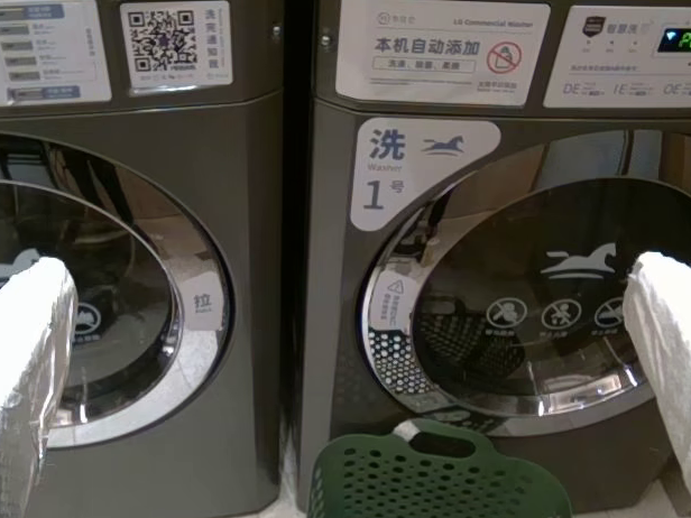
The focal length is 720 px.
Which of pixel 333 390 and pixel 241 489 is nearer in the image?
pixel 333 390

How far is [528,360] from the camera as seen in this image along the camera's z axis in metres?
1.048

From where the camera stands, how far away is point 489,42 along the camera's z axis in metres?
0.709

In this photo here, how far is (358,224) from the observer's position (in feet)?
2.796

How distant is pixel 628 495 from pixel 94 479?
946 millimetres

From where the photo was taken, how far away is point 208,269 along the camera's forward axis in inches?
35.37

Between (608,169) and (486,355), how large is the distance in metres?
0.317

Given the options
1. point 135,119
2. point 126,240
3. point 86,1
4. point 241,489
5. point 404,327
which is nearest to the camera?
point 86,1

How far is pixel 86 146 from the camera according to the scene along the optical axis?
747mm

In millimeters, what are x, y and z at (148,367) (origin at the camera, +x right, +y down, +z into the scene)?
(-282, 152, 1010)

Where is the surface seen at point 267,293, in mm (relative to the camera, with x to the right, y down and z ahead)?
(-108, 45, 965)

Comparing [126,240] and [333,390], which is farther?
[333,390]

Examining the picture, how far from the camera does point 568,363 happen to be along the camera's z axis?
1.066 m

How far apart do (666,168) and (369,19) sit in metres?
0.390

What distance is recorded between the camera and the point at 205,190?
819 millimetres

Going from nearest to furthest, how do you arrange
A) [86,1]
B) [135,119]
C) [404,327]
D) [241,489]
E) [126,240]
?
[86,1]
[135,119]
[126,240]
[404,327]
[241,489]

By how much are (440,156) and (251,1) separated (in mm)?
250

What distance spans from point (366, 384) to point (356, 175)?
36.5 cm

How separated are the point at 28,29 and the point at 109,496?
2.680 ft

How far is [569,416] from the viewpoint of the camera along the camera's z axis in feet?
3.659

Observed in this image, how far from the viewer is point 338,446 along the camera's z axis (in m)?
1.124

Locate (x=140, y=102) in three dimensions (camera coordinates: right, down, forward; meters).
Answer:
(-0.207, -0.156, 0.727)

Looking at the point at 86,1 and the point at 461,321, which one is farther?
the point at 461,321
